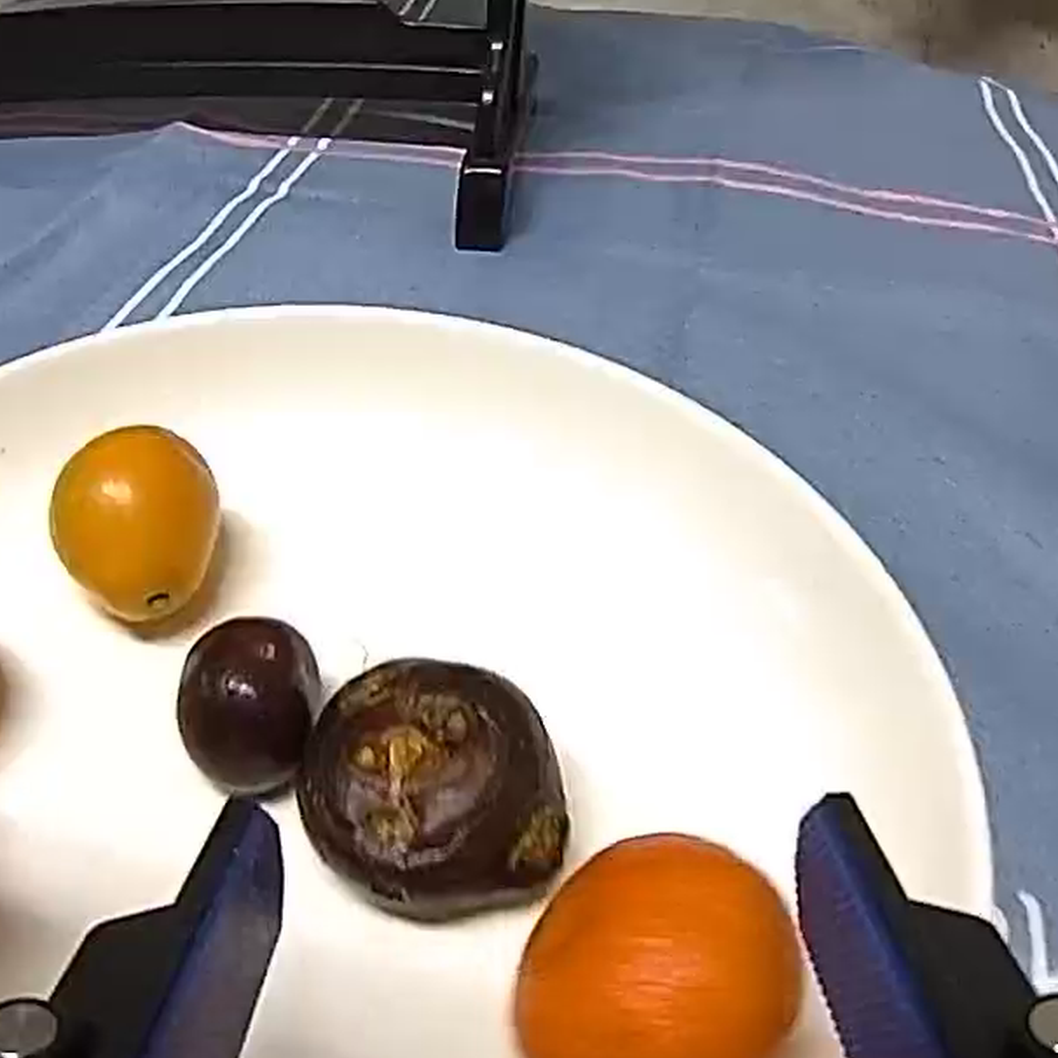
How wide is the dark wrinkled fruit at 432,784, so I know how far to open the claw in mm? -> 43 mm
What is the true 3D distance from the white plate at 561,419 to the yellow-orange fruit at 135,519 in mm? -> 97 mm
